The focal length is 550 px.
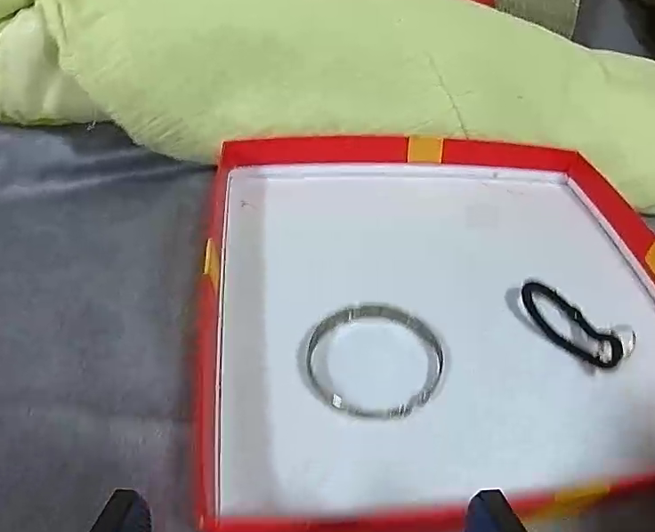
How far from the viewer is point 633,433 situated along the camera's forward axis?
217 millimetres

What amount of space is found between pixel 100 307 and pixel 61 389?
58mm

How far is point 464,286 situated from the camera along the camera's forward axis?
0.952 ft

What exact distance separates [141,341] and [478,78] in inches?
11.38

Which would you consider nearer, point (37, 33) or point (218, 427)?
point (218, 427)

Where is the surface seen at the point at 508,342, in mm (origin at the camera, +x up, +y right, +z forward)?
(-36, 90, 259)

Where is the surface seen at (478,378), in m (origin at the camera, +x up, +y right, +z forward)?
(-0.050, 0.070, 0.240)

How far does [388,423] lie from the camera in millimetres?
220

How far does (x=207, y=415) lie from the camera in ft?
0.656

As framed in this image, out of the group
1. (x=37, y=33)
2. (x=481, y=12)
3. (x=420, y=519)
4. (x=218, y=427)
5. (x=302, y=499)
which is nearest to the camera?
(x=420, y=519)

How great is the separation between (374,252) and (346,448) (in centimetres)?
12.9

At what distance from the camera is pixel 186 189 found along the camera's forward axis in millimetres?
373

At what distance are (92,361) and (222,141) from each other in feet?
0.597

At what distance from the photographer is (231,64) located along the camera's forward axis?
0.339 meters

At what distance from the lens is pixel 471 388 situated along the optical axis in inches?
9.26

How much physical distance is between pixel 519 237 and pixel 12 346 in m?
0.299

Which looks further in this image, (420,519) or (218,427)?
(218,427)

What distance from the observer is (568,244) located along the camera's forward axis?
0.331m

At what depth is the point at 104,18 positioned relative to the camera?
12.29 inches

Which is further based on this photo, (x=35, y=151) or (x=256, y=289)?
(x=35, y=151)

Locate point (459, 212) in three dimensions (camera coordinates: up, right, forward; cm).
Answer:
(3.6, 8.5, 34.8)

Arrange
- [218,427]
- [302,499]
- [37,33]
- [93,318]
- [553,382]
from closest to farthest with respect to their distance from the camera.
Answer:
1. [302,499]
2. [218,427]
3. [553,382]
4. [93,318]
5. [37,33]

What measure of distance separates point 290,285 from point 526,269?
0.452ft
